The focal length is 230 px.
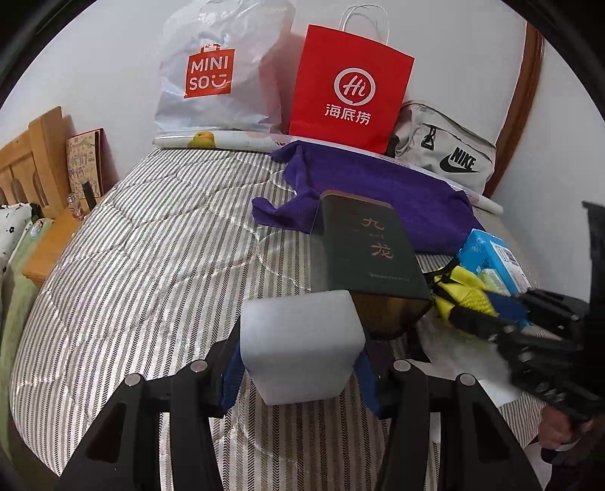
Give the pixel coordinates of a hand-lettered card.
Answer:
(84, 162)

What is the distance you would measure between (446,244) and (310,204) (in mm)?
196

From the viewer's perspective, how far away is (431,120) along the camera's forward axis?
40.5cm

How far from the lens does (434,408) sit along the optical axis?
0.061 meters

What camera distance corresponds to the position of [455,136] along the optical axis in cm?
41.0

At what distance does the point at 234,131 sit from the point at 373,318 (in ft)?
1.248

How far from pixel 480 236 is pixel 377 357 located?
0.899ft

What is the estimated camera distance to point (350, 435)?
0.416 ft

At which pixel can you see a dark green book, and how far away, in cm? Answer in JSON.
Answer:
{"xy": [369, 251], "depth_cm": 16.0}

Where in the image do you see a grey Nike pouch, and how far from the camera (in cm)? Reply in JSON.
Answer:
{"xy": [447, 153], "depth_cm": 42.2}

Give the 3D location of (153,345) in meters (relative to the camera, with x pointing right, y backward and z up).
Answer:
(-0.110, -0.143, -0.063)

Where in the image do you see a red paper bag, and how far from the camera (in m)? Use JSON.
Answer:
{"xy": [349, 87], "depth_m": 0.355}

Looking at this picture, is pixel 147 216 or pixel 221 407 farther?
pixel 147 216

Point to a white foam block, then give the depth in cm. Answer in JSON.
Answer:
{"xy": [302, 346], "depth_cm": 8.3}

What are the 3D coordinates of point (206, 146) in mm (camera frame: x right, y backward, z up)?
(-167, -359, 209)

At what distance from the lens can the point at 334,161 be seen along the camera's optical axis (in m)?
0.381

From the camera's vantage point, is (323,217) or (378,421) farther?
(323,217)

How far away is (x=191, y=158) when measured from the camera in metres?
0.344

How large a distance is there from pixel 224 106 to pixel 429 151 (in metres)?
0.445

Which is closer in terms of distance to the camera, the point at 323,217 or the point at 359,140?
the point at 323,217

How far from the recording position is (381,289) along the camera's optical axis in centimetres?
13.8

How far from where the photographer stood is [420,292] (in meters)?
0.143

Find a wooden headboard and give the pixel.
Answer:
(34, 162)
